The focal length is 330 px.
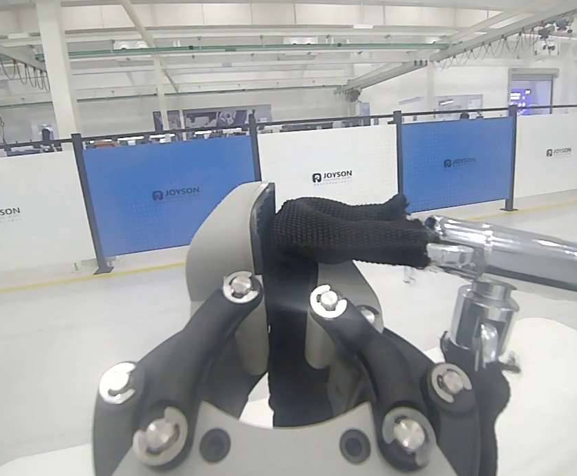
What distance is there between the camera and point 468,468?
6.2 cm

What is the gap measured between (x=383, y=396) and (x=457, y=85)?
717.5 cm

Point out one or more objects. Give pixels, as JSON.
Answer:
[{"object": "lock", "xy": [524, 267]}]

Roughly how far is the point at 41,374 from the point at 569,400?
1.941 m

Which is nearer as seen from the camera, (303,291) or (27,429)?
(303,291)

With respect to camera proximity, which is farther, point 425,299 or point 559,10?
point 559,10

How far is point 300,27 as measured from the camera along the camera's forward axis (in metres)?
5.280

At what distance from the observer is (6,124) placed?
4.817m

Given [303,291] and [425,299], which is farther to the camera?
[425,299]

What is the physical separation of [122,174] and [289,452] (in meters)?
3.041

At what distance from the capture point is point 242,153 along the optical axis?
2873mm

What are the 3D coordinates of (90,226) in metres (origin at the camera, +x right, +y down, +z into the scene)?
(-1.675, -0.097, 2.766)

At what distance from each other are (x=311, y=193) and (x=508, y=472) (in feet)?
9.206

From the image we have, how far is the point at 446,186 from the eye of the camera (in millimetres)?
3305

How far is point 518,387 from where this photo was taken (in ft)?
1.655

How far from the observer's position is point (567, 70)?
570.5 cm

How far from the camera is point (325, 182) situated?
309.3 centimetres

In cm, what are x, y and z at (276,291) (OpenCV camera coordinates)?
(-0.4, 1.7, 10.6)
